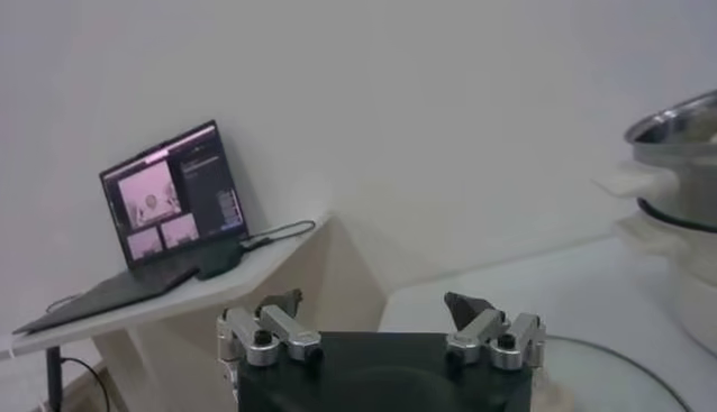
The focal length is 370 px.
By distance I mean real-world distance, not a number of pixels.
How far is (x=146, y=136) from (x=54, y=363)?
585 mm

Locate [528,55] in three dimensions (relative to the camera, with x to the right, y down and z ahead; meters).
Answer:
(0.287, -0.254, 0.619)

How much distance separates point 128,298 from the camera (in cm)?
56.9

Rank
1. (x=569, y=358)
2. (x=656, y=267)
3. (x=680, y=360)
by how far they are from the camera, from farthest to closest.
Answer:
(x=656, y=267) → (x=569, y=358) → (x=680, y=360)

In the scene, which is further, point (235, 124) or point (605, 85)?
point (235, 124)

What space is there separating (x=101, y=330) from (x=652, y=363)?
0.699 metres

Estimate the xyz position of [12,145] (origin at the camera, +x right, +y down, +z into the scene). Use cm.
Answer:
(-88.2, -15.5, 93.9)

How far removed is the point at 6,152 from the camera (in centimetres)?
94.8

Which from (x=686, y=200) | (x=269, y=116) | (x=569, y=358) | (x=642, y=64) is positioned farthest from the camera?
(x=269, y=116)

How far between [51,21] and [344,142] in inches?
29.03

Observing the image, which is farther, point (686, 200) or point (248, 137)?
point (248, 137)

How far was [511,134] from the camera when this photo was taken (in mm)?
652

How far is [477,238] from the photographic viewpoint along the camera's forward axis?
0.704m

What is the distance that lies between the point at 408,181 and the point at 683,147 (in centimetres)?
45.0

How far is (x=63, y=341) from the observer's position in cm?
56.6

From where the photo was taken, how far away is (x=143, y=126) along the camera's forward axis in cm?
83.5

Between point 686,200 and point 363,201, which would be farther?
point 363,201

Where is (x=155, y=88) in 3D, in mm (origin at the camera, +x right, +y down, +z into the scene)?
(-445, -258, 807)

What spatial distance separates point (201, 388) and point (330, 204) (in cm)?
63.1

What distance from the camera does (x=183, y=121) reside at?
807 millimetres

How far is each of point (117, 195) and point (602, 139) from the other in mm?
1021

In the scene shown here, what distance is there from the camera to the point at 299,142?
0.751m

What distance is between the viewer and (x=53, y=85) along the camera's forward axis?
0.871 meters
